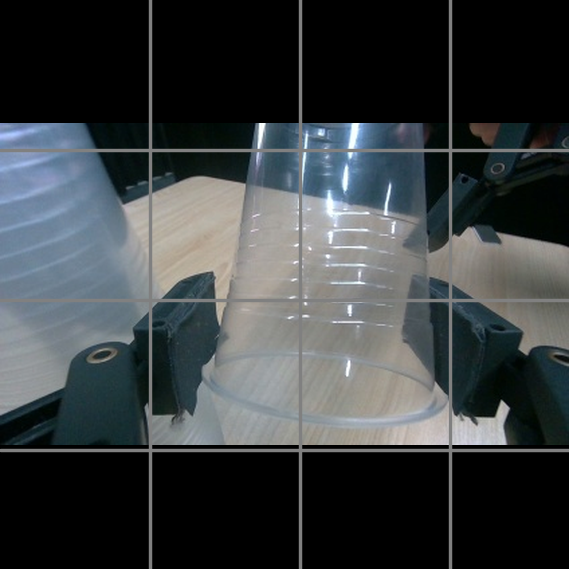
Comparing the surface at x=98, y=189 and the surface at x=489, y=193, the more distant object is the surface at x=489, y=193.
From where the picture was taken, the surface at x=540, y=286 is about 286 mm away.
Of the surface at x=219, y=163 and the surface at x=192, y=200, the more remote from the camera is the surface at x=219, y=163.
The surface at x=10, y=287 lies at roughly 66 mm from the camera.
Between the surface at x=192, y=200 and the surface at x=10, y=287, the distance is 439 mm.
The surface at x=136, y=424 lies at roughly 48 mm from the camera.
